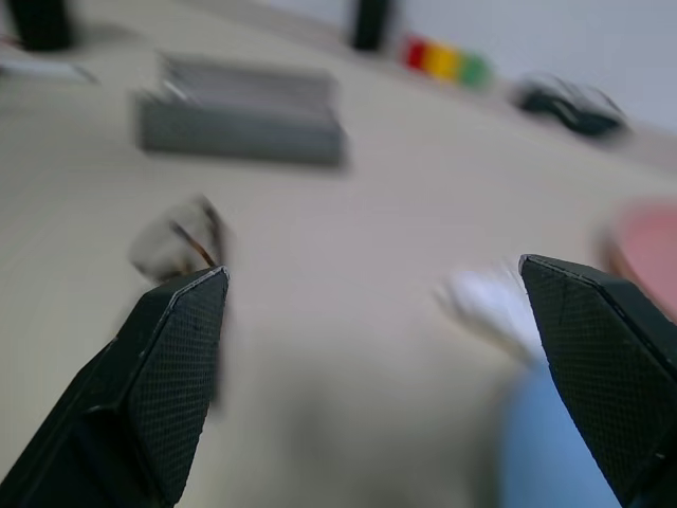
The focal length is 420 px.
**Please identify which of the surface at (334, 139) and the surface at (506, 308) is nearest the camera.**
When the surface at (334, 139) and the surface at (506, 308) are compared by distance to the camera, the closer is the surface at (506, 308).

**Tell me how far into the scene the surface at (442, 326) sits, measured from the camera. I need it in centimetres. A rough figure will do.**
The z-distance from the camera to the surface at (442, 326) is 22 cm.

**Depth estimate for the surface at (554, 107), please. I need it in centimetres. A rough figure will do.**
In this image, the depth of the surface at (554, 107) is roughly 53 cm.

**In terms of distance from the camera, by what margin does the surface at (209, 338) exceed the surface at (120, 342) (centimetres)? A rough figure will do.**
From the viewpoint, the surface at (209, 338) is farther than the surface at (120, 342) by approximately 2 cm.

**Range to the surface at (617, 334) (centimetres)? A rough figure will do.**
From where the picture was taken, the surface at (617, 334) is about 7 cm away.

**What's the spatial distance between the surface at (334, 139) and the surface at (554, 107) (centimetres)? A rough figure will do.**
The straight-line distance between the surface at (334, 139) and the surface at (554, 107) is 37 cm.

